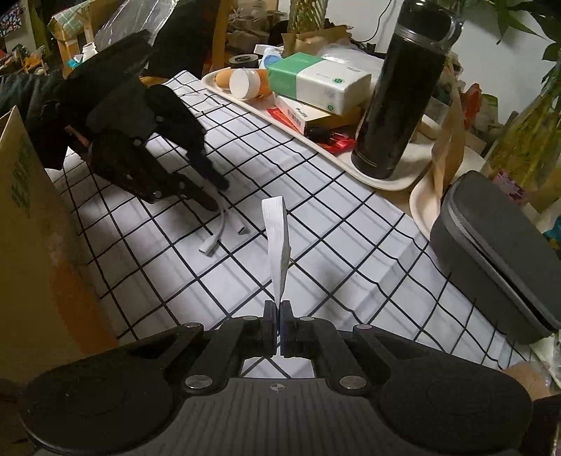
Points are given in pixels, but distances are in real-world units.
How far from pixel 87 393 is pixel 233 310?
0.181 metres

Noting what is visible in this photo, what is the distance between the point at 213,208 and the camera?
27.5cm

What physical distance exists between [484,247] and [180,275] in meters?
0.286

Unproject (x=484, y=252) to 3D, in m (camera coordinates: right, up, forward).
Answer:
(0.191, -0.007, 0.186)

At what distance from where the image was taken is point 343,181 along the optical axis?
1.037 feet

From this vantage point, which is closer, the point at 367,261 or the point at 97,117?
the point at 97,117

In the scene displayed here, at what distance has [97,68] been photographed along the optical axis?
0.133 metres

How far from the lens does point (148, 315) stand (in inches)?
8.31

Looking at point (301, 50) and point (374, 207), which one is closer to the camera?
point (374, 207)

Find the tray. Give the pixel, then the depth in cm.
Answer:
(396, 184), 30.4 cm

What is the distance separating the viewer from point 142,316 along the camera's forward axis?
0.688ft

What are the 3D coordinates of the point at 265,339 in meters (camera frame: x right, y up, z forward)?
(-0.005, -0.037, 0.098)

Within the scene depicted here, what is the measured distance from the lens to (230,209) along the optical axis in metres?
0.281

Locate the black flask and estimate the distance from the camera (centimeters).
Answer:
(403, 91), 22.0 centimeters

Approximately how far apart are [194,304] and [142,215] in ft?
0.408

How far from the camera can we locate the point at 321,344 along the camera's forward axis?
78 millimetres

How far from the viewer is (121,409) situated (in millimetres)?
41

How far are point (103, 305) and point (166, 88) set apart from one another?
0.236 m

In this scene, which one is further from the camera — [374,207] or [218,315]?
[374,207]
